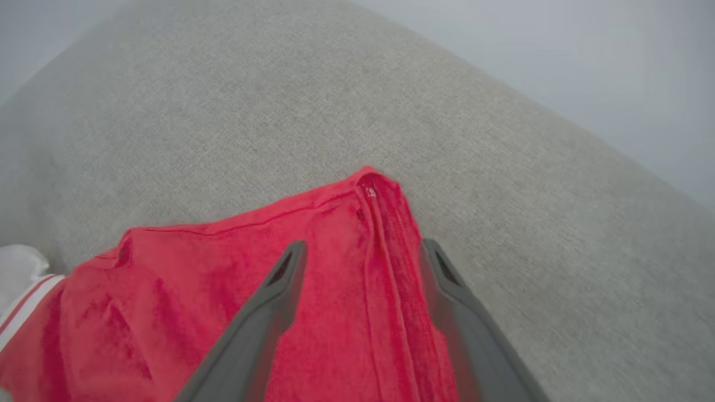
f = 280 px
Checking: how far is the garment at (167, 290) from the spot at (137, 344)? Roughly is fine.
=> About 4 cm
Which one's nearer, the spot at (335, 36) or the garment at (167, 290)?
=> The garment at (167, 290)
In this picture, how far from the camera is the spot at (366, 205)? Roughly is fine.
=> About 19 cm
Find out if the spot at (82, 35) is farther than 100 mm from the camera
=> Yes
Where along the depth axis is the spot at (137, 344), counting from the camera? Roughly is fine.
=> About 18 cm
